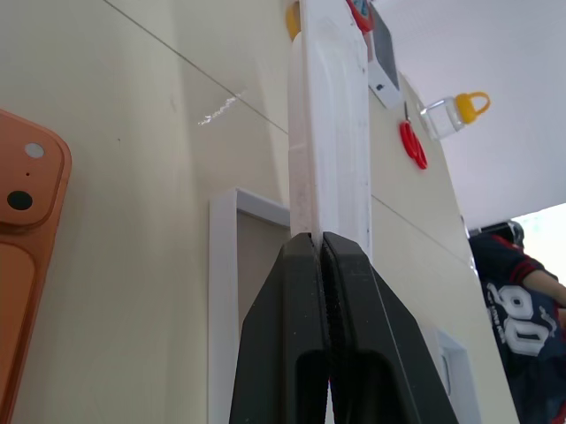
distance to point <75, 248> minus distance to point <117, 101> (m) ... -0.038
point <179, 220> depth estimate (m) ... 0.182
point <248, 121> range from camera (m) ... 0.256
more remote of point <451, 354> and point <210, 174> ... point <451, 354>
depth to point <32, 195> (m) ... 0.118
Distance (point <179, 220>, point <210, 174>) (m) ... 0.040
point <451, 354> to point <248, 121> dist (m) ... 0.349
